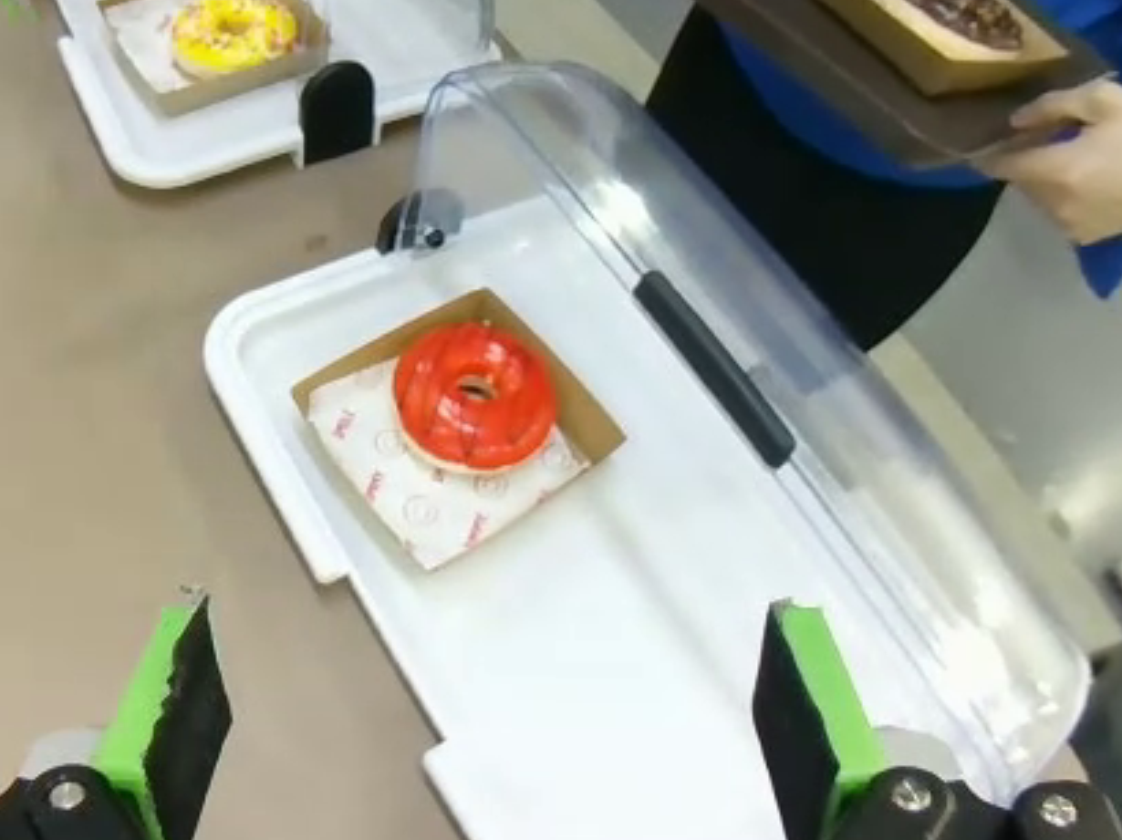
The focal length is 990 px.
**Question:** Would you mind estimating how wide the donut box @ [441, 513] is?
A. 13.6 cm B. 29.2 cm
**Answer:** A. 13.6 cm

**Question:** How wide is the red donut @ [477, 403] from the gripper's point of view?
A. 8.8 cm B. 32.0 cm C. 16.8 cm
**Answer:** A. 8.8 cm

